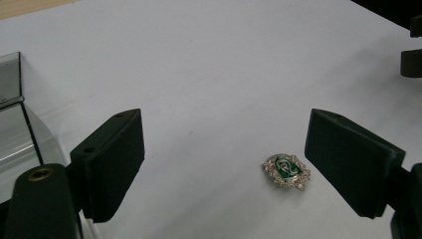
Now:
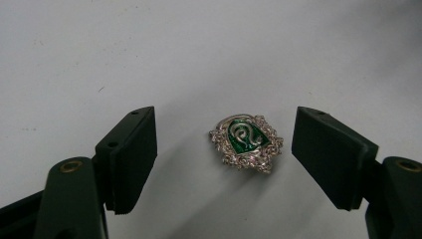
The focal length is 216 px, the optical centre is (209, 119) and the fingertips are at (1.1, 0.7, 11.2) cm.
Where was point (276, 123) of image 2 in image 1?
[304, 161]
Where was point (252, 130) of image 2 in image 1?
[291, 164]
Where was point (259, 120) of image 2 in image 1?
[293, 158]
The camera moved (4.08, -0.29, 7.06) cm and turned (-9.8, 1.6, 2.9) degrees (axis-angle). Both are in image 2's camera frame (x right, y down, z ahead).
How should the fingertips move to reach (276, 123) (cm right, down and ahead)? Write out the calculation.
Same point in image 1: (304, 161)
Lens distortion: small
Without the rotation = (304, 161) rotated by (9.8, -1.6, -2.9) degrees = (296, 119)
Disparity in x = 296 - 276 = 20 px
Pixels from centre = 296 - 209 = 87 px
Depth = (focal length * move right - pixels from centre * move ahead) / disparity = (216 * 4.08 - 87 * 7.06) / 20 = (881.28 - 614.22) / 20 = 267.06 / 20 = 13.4 cm
Right of the camera = (x - centre x) * depth / focal length = (276 - 209) * 13.4 / 216 = 4.2 cm
Down from the camera = (y - centre y) * depth / focal length = (123 - 119) * 13.4 / 216 = 0.2 cm
From the fingertips = (right, down, depth) - fingertips = (4.2, 0.2, 13.4) - (1.1, 0.7, 11.2) = (3.1, -0.5, 2.2) cm
Between the fingers? no
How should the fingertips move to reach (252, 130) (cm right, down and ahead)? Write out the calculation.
Same point in image 1: (291, 164)
Lens distortion: small
Without the rotation = (291, 164) rotated by (9.8, -1.6, -2.9) degrees = (284, 122)
Disparity in x = 284 - 252 = 32 px
Pixels from centre = 284 - 209 = 75 px
Depth = (focal length * move right - pixels from centre * move ahead) / disparity = (216 * 4.08 - 75 * 7.06) / 32 = (881.28 - 529.5) / 32 = 351.78 / 32 = 11.0 cm
Right of the camera = (x - centre x) * depth / focal length = (252 - 209) * 11.0 / 216 = 2.2 cm
Down from the camera = (y - centre y) * depth / focal length = (130 - 119) * 11.0 / 216 = 0.6 cm
From the fingertips = (right, down, depth) - fingertips = (2.2, 0.6, 11.0) - (1.1, 0.7, 11.2) = (1.1, -0.1, -0.2) cm
Between the fingers? yes
